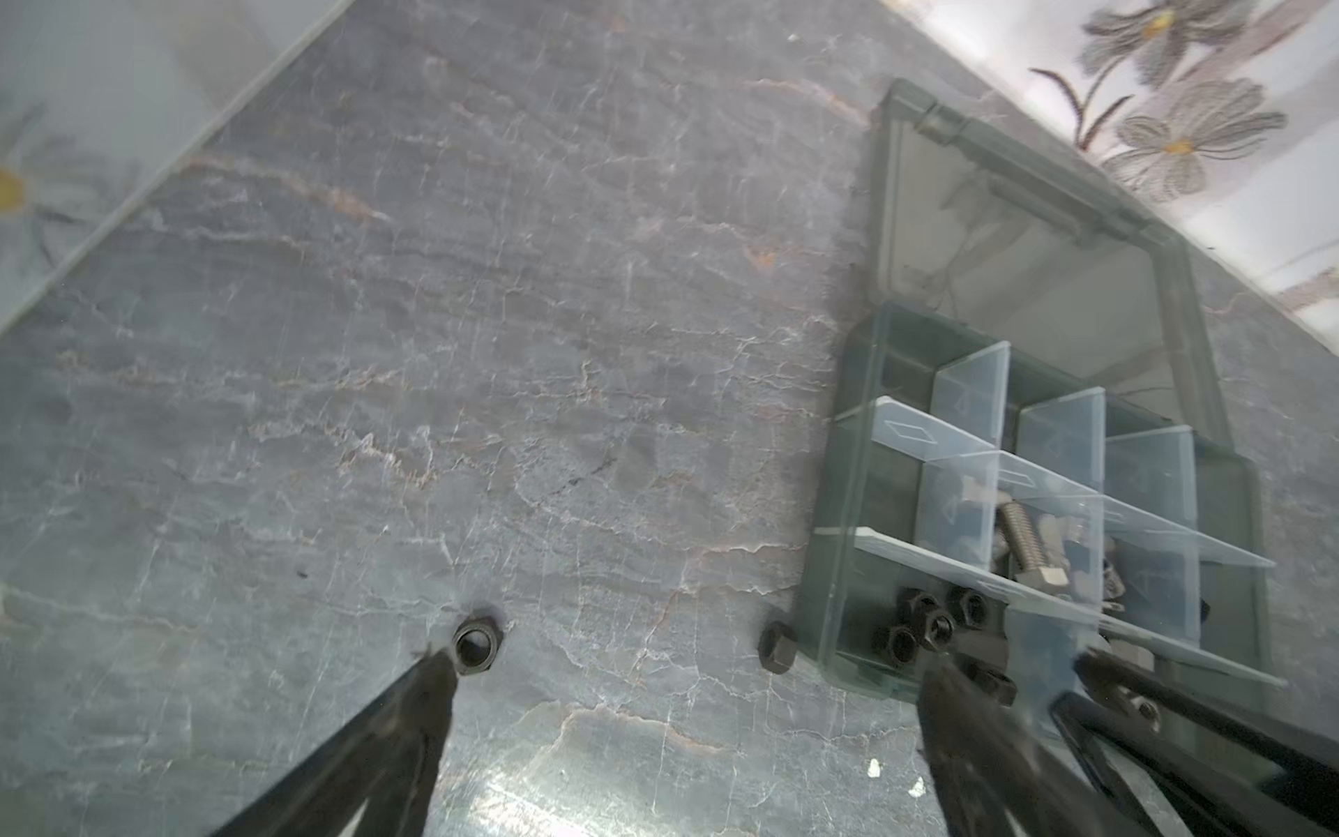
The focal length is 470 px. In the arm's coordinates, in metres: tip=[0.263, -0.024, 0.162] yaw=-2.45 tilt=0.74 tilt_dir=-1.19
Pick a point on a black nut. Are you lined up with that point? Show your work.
Black nut: at (778, 643)
Going straight down, the gripper lands at: (596, 590)
Error right in the image ≈ 0.091 m
Error up in the image ≈ -0.025 m
Image right, in the arm's axes = (cos(yaw), sin(yaw)) = (cos(-2.45), sin(-2.45)) = (-0.770, -0.638)
Image up, in the arm's axes = (-sin(yaw), cos(yaw)) = (0.638, -0.770)
Move = error right · image right + error up · image up = 0.091 · (-0.770, -0.638) + (-0.025) · (0.638, -0.770) = (-0.086, -0.039) m
Target = tip + move = (0.263, -0.024) + (-0.086, -0.039) = (0.177, -0.063) m
Distance to move = √((-0.086)² + (-0.039)²) = 0.094 m
Lined up (within 0.02 m)? 0.094 ≥ 0.02, so no
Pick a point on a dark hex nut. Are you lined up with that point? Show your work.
Dark hex nut: at (969, 608)
Going straight down, the gripper lands at: (596, 590)
Error right in the image ≈ 0.227 m
Error up in the image ≈ -0.016 m
Image right, in the arm's axes = (cos(yaw), sin(yaw)) = (cos(-2.45), sin(-2.45)) = (-0.770, -0.638)
Image up, in the arm's axes = (-sin(yaw), cos(yaw)) = (0.638, -0.770)
Move = error right · image right + error up · image up = 0.227 · (-0.770, -0.638) + (-0.016) · (0.638, -0.770) = (-0.185, -0.133) m
Target = tip + move = (0.263, -0.024) + (-0.185, -0.133) = (0.078, -0.157) m
Distance to move = √((-0.185)² + (-0.133)²) = 0.228 m
Lined up (within 0.02 m)? 0.228 ≥ 0.02, so no
